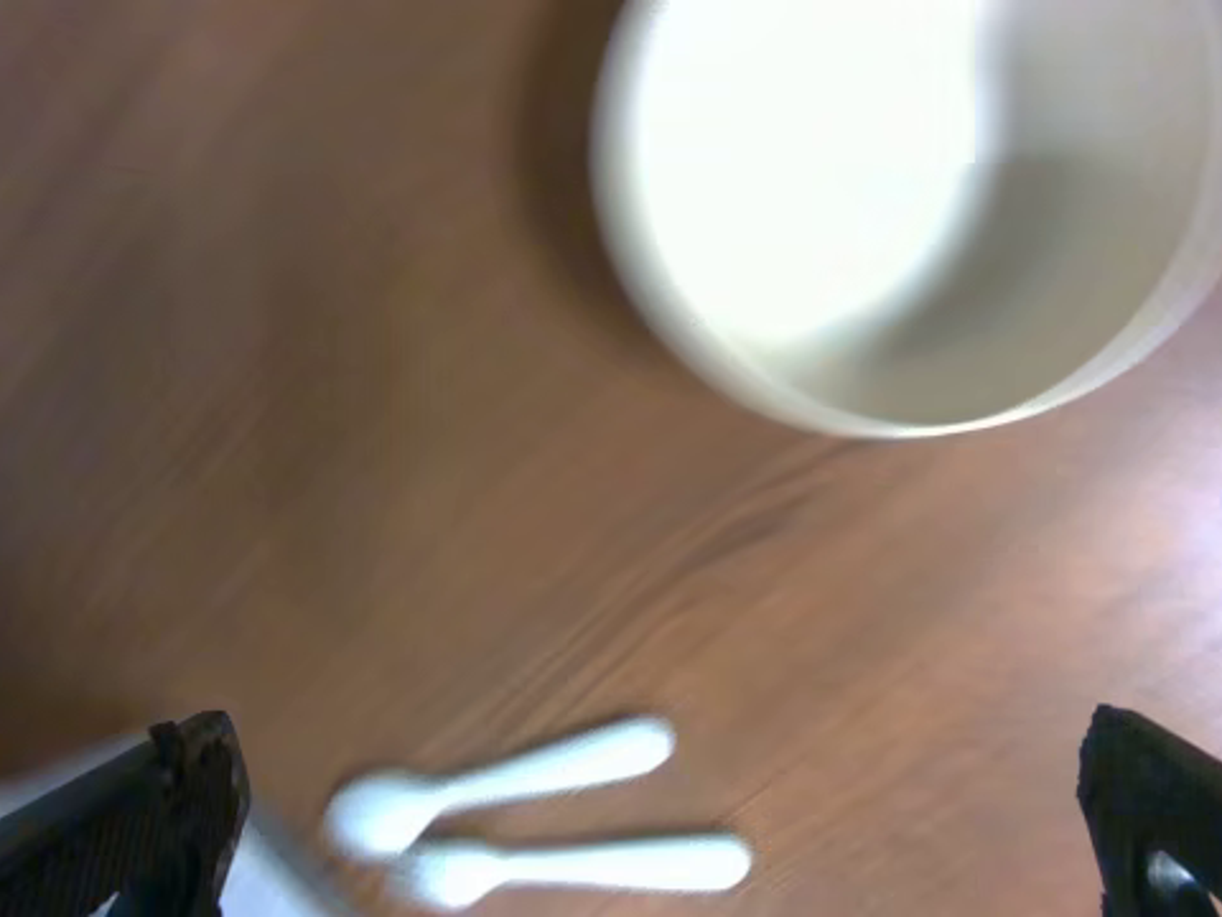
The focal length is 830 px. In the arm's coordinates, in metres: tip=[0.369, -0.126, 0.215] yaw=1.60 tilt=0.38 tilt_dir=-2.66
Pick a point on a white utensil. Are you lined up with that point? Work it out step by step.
White utensil: at (385, 806)
Where the gripper would land: (749, 496)
Offset right in the picture ~ -0.156 m
Offset up in the picture ~ -0.141 m
Picture right, in the arm's axes = (cos(yaw), sin(yaw)) = (cos(1.60), sin(1.60)) = (-0.029, 1.000)
Picture up, in the arm's axes = (-sin(yaw), cos(yaw)) = (-1.000, -0.029)
Move = offset right * picture right + offset up * picture up = -0.156 * (-0.029, 1.000) + (-0.141) * (-1.000, -0.029) = (0.146, -0.152) m
Goal = tip + move = (0.369, -0.126) + (0.146, -0.152) = (0.515, -0.278) m
Distance to move = sqrt(0.146**2 + (-0.152)**2) = 0.211 m
Lined up (within 0.02 m)? 0.211 >= 0.02, so no
